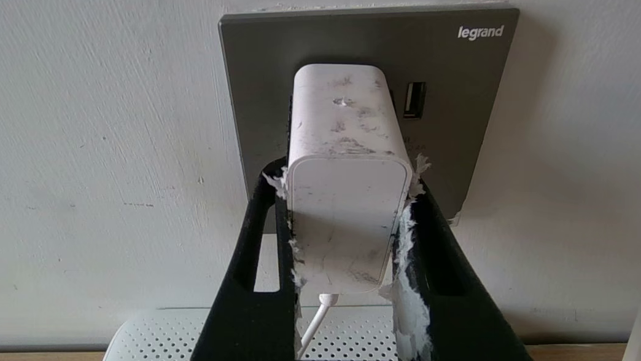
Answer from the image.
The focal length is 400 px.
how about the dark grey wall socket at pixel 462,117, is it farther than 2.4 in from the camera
yes

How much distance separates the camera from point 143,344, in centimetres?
The camera is 19.9 cm from point 143,344.

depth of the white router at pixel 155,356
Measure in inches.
It's 7.6 in away.

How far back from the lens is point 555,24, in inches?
Looks like 5.2 in.

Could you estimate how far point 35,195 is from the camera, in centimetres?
Roughly 16.2 cm.

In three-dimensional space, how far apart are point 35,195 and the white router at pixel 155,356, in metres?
approx 0.095 m

